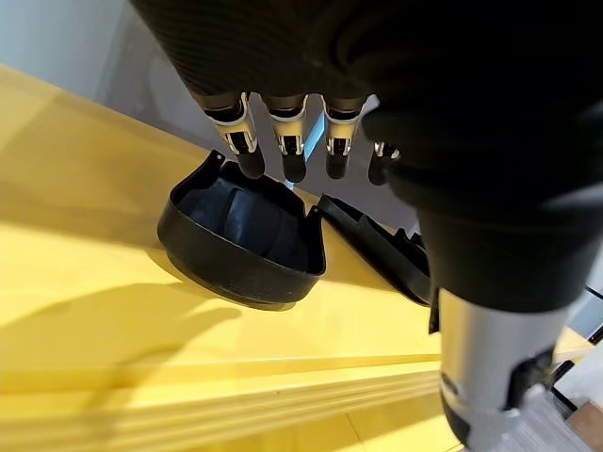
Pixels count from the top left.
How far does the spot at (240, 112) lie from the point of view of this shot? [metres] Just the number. 0.148
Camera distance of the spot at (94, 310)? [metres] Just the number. 0.143
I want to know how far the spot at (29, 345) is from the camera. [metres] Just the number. 0.114
